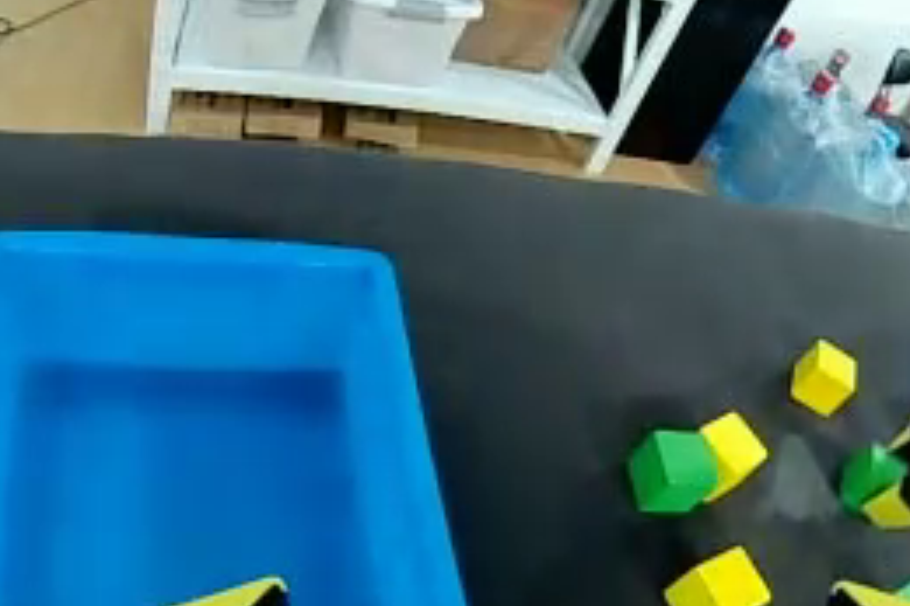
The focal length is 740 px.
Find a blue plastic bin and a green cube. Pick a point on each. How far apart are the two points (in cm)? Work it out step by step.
Blue plastic bin: pixel (166, 415), depth ≈ 27.9 cm
Green cube: pixel (673, 467), depth ≈ 33.8 cm
Difference across the image ≈ 22.1 cm
Depth difference = 33.8 - 27.9 = 5.9 cm
Straight-line distance = sqrt(difference across the image^2 + depth difference^2) = sqrt(22.1^2 + 5.9^2) = 22.9 cm
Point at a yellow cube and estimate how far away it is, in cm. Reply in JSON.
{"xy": [719, 590], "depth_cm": 30.2}
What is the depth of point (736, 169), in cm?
207.6
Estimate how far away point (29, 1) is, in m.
1.426
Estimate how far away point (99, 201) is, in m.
0.334
